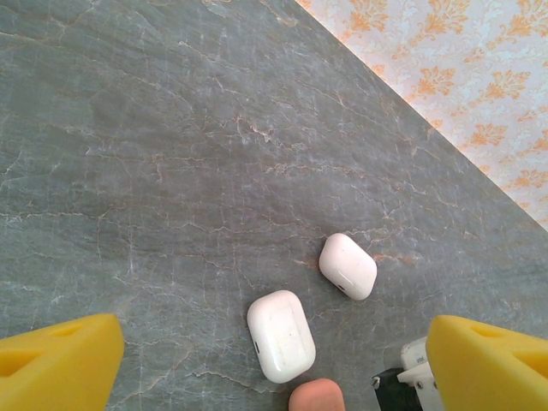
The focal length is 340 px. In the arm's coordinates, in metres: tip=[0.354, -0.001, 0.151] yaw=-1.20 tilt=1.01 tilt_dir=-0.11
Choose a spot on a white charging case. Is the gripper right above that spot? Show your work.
White charging case: at (276, 320)
Going straight down, the gripper lands at: (136, 340)
Gap right in the image ≈ 0.089 m
Gap up in the image ≈ 0.013 m
Image right, in the arm's axes = (cos(yaw), sin(yaw)) = (cos(-1.20), sin(-1.20)) = (0.362, -0.932)
Image up, in the arm's axes = (-sin(yaw), cos(yaw)) = (0.932, 0.362)
Move = gap right × image right + gap up × image up = 0.089 × (0.362, -0.932) + 0.013 × (0.932, 0.362) = (0.044, -0.078) m
New position = tip + move = (0.354, -0.001) + (0.044, -0.078) = (0.398, -0.079) m
Distance to move = √(0.044² + (-0.078)²) = 0.090 m
Lined up (within 0.02 m)? 0.090 ≥ 0.02, so no
